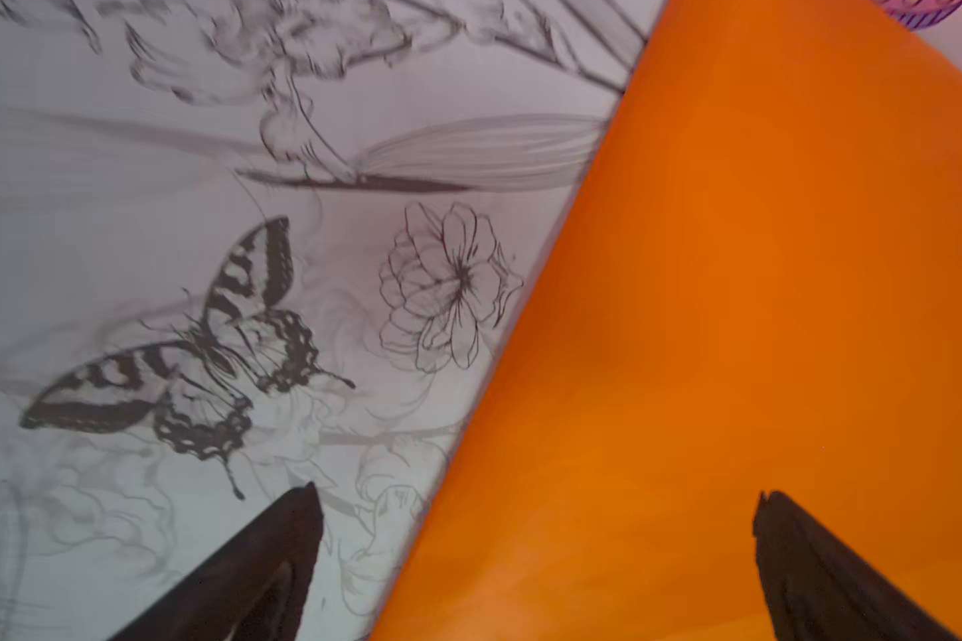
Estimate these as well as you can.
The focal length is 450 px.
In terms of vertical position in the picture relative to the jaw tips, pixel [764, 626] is further down.
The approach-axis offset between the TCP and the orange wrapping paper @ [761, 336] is 12 cm.
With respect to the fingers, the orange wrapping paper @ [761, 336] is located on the right.
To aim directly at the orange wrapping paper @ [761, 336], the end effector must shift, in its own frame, down.
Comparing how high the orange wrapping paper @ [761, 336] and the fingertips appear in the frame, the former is higher.
